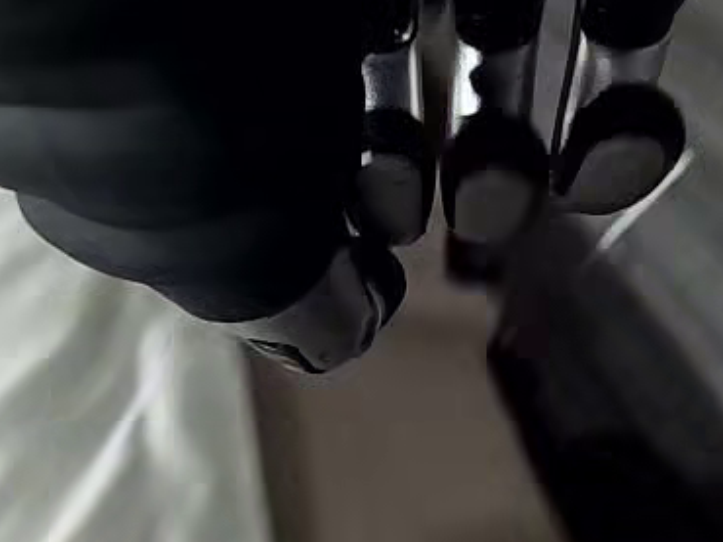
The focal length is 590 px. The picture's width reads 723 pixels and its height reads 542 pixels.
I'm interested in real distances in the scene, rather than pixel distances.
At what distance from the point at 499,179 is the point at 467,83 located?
24 mm

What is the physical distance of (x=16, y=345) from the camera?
263mm

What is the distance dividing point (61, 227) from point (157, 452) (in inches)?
7.45

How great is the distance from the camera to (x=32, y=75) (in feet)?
0.157

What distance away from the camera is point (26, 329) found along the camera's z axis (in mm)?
268

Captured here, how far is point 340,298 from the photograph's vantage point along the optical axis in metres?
0.085

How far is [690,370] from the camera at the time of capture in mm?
575

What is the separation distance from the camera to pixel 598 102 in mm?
106

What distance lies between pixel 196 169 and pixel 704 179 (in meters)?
0.697

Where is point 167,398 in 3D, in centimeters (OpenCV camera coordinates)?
(-8.0, 5.3, 25.1)

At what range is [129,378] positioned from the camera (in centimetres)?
25.5

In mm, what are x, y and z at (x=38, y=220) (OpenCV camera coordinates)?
(-34, -5, 66)

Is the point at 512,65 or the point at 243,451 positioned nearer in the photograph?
the point at 512,65

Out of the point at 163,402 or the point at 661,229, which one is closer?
the point at 163,402

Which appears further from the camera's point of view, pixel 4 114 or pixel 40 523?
pixel 40 523

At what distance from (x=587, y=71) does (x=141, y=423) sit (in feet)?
0.690

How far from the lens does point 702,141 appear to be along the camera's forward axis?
0.636m

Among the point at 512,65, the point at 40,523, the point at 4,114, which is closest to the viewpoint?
the point at 4,114

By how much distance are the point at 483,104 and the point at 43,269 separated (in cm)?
24.9

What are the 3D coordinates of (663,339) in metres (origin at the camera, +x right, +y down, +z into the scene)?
(0.323, 0.073, 0.606)

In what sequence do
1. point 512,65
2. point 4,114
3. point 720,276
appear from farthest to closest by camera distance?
1. point 720,276
2. point 512,65
3. point 4,114

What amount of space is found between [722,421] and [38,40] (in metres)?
0.635

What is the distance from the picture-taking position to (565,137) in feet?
0.378
